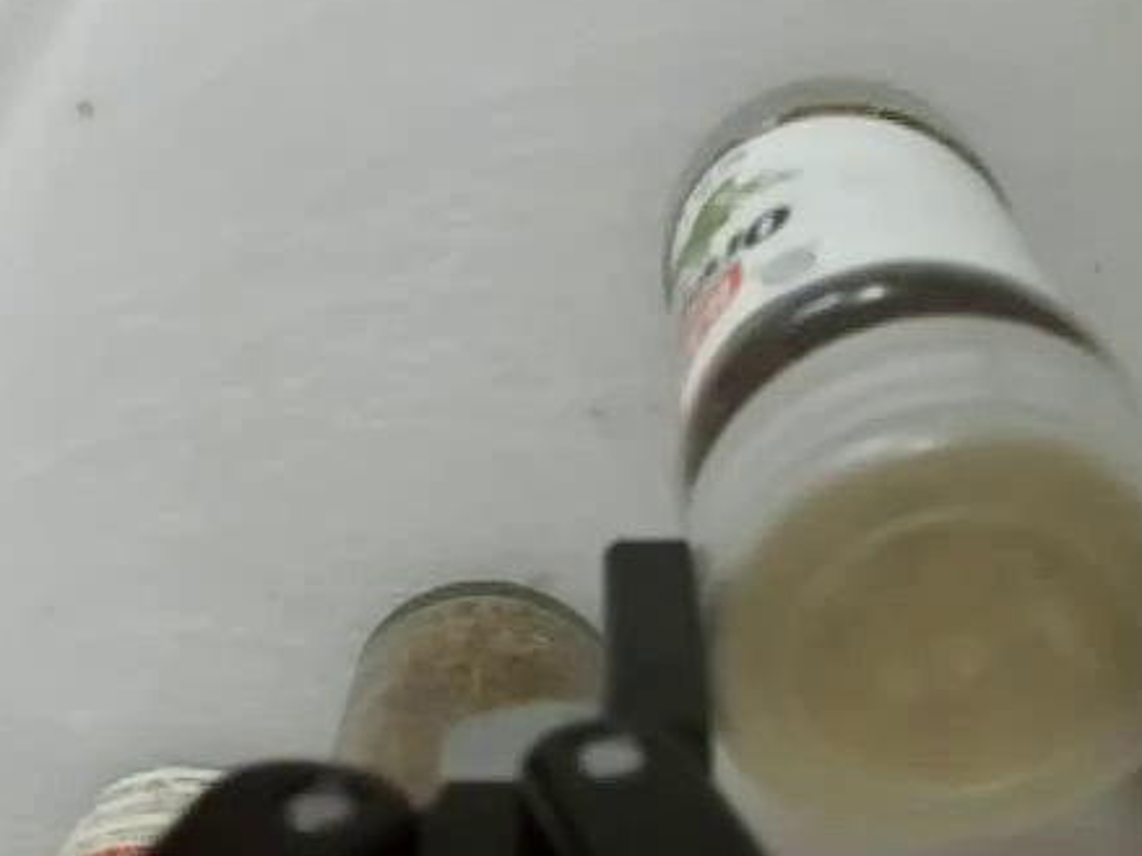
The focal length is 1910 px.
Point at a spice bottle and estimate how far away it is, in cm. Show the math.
Pixel: (950, 547)
Opposite edges: (688, 489), (1138, 419)
Size in pixels = sqrt((1138 - 688)^2 + (489 - 419)^2) = 455 px
Physical size ≈ 4.1 cm
Depth = focal length * physical size / size in pixels = 1910 * 4.1 / 455 = 17.2 cm
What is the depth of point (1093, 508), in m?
0.163
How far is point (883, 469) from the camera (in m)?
0.163
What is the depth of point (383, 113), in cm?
27.2
